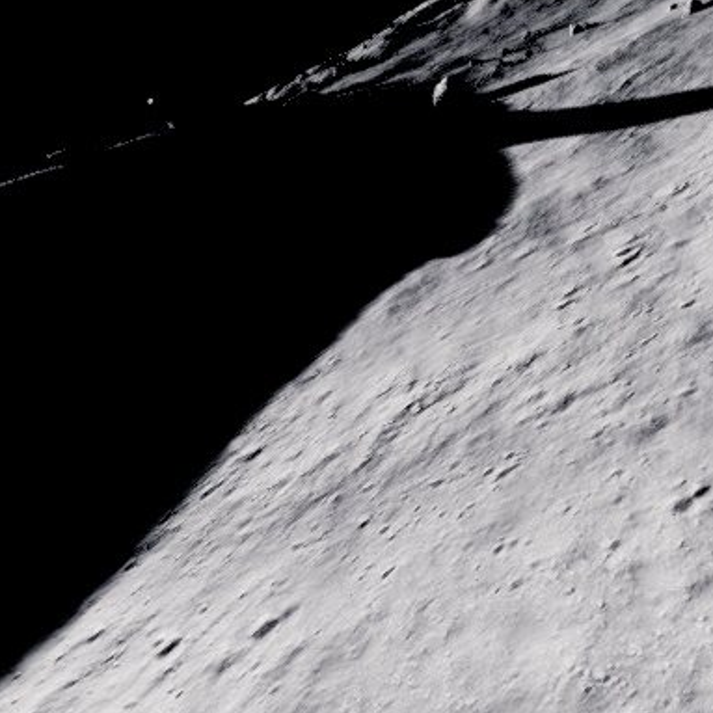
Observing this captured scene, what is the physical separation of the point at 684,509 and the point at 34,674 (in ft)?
61.8

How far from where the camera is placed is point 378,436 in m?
20.1

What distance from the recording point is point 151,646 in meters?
16.5

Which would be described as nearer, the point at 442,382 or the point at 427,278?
the point at 442,382

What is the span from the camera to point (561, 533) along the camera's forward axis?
12617 millimetres

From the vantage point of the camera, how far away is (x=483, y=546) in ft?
43.8

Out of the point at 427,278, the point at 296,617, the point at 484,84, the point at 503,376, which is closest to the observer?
the point at 296,617

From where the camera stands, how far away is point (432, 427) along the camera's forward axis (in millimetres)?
18824

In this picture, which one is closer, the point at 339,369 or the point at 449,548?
the point at 449,548

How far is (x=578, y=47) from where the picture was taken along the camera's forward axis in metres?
74.0

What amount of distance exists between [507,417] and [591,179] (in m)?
22.1

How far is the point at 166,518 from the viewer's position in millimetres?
22788

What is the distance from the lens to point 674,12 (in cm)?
6217

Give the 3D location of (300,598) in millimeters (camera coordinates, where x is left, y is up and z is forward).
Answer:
(1453, -6072, 15002)

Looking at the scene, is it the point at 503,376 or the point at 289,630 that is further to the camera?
the point at 503,376

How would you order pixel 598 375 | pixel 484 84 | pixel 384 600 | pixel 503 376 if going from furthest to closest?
1. pixel 484 84
2. pixel 503 376
3. pixel 598 375
4. pixel 384 600

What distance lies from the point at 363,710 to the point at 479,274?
2131 centimetres

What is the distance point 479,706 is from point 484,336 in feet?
47.5

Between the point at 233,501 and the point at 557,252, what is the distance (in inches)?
687

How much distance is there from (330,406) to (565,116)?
34.3 m

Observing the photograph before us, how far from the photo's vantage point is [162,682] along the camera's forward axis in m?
14.9

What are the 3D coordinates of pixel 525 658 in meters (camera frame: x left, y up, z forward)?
(-2.80, -5.08, 10.51)

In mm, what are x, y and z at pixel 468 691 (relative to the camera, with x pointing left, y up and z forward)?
(-1836, -5666, 10453)
